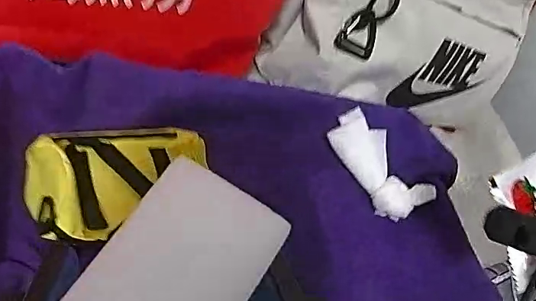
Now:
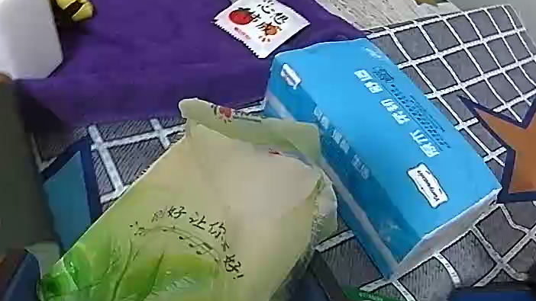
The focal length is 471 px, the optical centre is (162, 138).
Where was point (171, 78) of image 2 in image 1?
out of view
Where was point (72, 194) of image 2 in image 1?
out of view
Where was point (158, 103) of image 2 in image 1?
out of view
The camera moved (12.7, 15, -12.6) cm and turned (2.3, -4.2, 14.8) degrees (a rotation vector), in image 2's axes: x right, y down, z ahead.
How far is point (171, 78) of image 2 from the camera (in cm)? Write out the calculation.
Same point in image 1: out of view, so can't triangulate
Estimated depth ~ 31.1 cm
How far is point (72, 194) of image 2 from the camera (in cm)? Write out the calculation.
Same point in image 1: out of view, so can't triangulate
Estimated depth ~ 28.5 cm
